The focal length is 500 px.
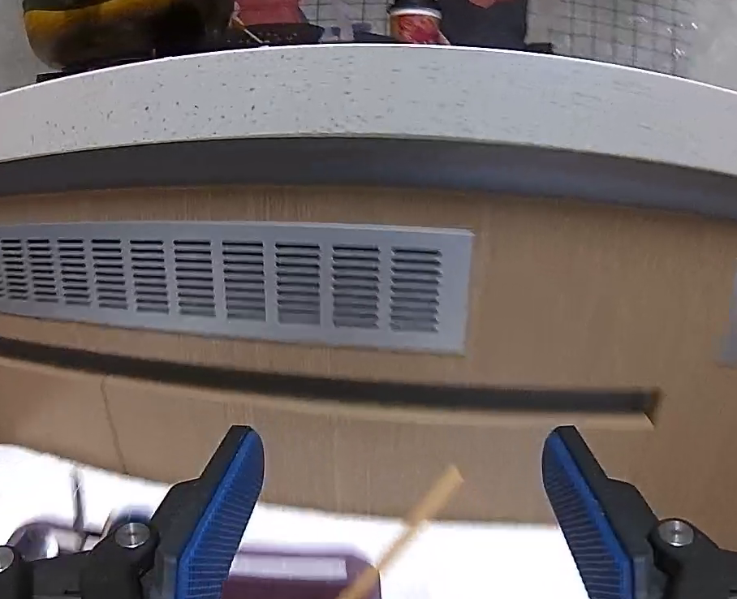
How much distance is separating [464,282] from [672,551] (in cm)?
24.8

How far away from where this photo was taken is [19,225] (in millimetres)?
340

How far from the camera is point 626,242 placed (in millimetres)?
287

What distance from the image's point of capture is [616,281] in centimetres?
29.5

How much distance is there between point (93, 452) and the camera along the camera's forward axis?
0.404m

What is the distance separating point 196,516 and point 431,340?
24.9cm

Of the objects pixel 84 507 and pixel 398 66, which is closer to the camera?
pixel 398 66

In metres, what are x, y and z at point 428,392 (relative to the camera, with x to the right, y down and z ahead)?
(0.042, 0.065, 0.345)

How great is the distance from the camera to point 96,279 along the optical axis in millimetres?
344

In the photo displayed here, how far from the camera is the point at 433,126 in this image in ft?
0.849

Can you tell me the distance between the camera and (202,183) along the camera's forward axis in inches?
12.24

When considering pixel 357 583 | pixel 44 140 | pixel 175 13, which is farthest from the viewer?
pixel 175 13

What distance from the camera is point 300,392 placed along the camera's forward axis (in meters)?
0.363

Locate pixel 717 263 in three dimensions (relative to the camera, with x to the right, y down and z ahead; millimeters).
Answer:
(237, -25, 280)

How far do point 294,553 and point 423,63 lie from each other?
0.257m

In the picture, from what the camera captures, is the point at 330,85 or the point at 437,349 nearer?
the point at 330,85

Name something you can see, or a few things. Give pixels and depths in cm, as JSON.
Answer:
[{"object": "chopsticks", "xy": [363, 585], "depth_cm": 19.3}, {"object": "caddy", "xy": [315, 586], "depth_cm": 19.7}]

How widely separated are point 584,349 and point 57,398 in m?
0.445
